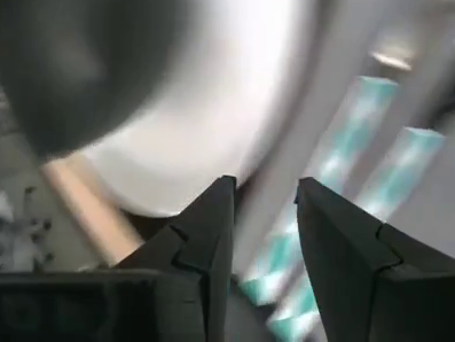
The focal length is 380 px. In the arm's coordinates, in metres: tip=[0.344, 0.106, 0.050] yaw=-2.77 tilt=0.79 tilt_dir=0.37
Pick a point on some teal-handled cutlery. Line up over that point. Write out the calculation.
Teal-handled cutlery: at (354, 147)
Where the gripper would land: (346, 157)
Error right in the image ≈ 0.003 m
Error up in the image ≈ 0.004 m
Image right, in the arm's axes = (cos(yaw), sin(yaw)) = (cos(-2.77), sin(-2.77)) = (-0.932, -0.363)
Image up, in the arm's axes = (-sin(yaw), cos(yaw)) = (0.363, -0.932)
Move = error right × image right + error up × image up = 0.003 × (-0.932, -0.363) + 0.004 × (0.363, -0.932) = (-0.001, -0.005) m
New position = tip + move = (0.344, 0.106) + (-0.001, -0.005) = (0.343, 0.101) m
Length of the move = √((-0.001)² + (-0.005)²) = 0.005 m
Lined up before moving (within 0.02 m)? 0.005 < 0.02, so yes
